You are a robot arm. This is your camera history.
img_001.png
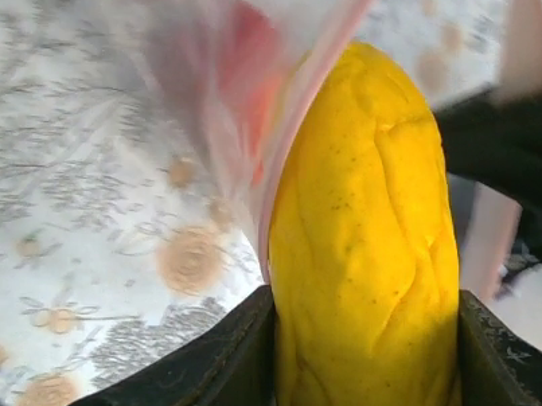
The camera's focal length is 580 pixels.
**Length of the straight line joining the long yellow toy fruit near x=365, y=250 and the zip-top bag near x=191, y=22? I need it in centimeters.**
28 cm

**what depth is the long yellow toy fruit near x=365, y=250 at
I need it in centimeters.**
12 cm

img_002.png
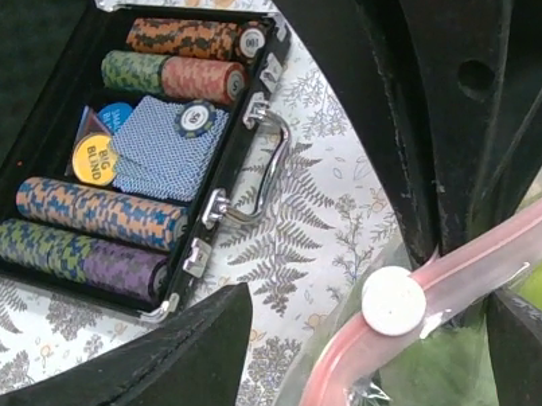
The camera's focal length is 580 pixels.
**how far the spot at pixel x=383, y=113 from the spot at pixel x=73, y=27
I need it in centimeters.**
59 cm

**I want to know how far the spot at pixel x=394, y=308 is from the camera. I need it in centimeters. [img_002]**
14 cm

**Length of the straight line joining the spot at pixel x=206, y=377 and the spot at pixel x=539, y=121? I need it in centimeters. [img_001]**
12 cm

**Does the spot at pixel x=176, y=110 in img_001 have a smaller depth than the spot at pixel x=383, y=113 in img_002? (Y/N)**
N

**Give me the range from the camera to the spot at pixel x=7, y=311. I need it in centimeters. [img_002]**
58 cm

